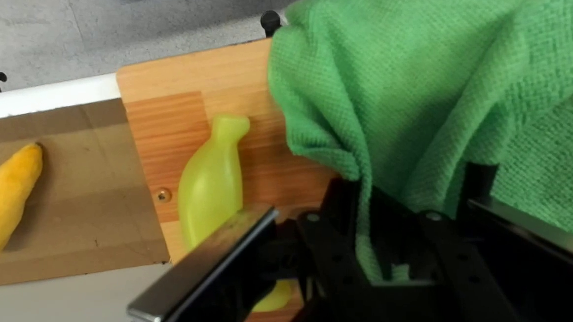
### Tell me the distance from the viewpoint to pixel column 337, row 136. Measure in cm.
approximately 16.0 cm

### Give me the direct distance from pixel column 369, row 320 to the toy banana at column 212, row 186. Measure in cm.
approximately 9.4 cm

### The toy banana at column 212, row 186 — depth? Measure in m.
approximately 0.150 m

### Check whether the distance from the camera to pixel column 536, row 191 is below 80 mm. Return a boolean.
false

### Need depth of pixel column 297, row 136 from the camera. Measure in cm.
approximately 15.0 cm

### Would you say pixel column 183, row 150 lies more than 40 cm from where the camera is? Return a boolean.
false

